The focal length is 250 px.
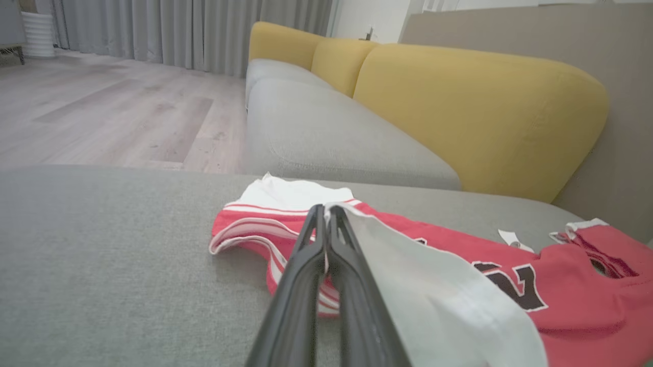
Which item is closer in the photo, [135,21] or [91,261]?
[91,261]

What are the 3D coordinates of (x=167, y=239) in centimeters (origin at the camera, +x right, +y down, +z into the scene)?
(-13.7, 3.9, 21.2)

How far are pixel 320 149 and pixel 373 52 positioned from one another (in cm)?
110.3

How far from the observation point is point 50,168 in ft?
0.932

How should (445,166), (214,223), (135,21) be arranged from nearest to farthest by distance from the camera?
1. (214,223)
2. (445,166)
3. (135,21)

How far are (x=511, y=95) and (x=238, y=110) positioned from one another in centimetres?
176.8

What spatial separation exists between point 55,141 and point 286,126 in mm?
1062

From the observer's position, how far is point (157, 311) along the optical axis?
0.519 feet

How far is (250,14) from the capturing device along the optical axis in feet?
9.410

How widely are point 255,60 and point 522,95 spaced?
216.4 centimetres

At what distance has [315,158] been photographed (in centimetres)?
54.6

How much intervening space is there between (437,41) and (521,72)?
86.0 centimetres

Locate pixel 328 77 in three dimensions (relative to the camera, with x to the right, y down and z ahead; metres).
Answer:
(0.023, -0.916, 1.947)

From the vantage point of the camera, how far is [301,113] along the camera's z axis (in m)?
0.775

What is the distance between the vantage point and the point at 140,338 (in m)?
0.143

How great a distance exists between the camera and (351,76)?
1562 millimetres

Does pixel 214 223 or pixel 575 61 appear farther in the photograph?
pixel 575 61

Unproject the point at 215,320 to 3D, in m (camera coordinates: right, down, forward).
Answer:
(-0.073, 0.083, 0.161)

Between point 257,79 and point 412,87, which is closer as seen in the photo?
point 412,87

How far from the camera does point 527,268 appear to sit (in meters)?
0.230

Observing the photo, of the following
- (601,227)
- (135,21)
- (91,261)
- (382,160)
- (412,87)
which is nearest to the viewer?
(91,261)

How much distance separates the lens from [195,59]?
2.941 meters

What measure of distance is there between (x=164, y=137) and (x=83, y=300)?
1.310 m
